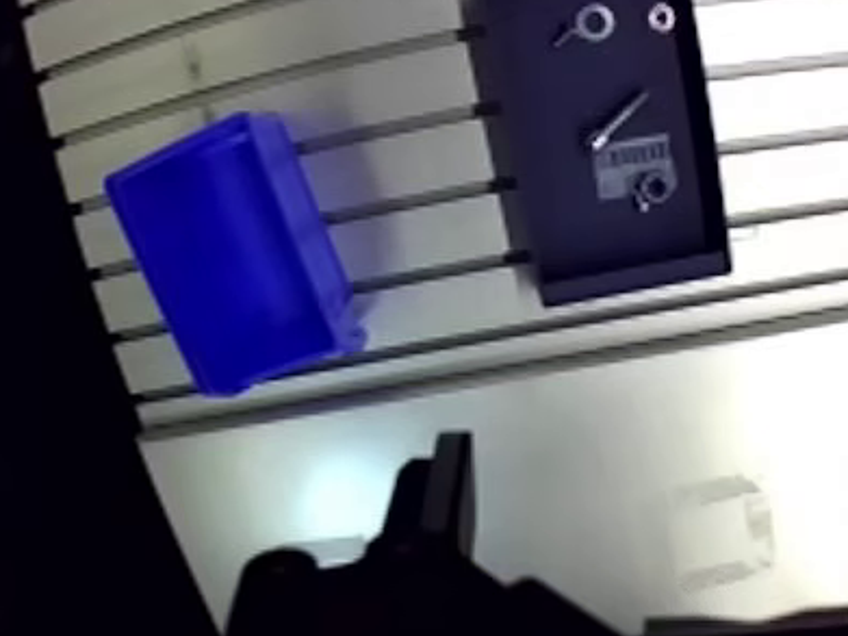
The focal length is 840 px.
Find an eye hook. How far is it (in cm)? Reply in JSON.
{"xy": [593, 24], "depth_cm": 48.9}
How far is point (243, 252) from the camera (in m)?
0.537
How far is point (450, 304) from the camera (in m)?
0.559
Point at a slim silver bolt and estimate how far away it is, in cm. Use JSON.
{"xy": [619, 118], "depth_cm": 50.3}
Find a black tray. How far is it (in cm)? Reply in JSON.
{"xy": [560, 218], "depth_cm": 53.4}
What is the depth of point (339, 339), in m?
0.493
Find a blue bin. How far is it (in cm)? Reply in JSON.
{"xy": [235, 250], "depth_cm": 53.7}
